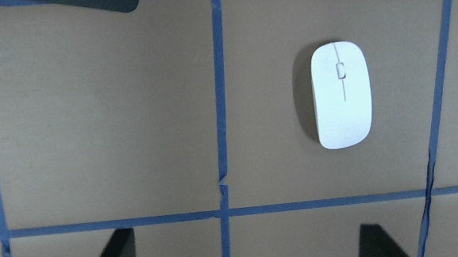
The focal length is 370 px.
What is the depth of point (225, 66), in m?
0.375
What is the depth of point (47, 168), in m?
0.384
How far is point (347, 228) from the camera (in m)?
0.436
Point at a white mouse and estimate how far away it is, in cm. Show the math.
Location: (340, 76)
Edges: (336, 42), (347, 146)
Size in pixels = sqrt((347 - 336)**2 + (146 - 42)**2) = 105 px
Physical size ~ 11.1 cm
Distance from the camera = focal length * physical size / size in pixels = 370 * 11.1 / 105 = 39.1 cm
